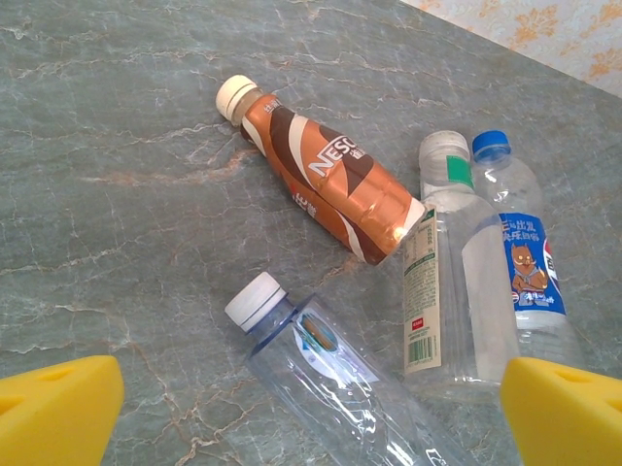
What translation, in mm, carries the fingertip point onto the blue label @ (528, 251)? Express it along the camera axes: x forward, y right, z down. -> 185, 162, -21
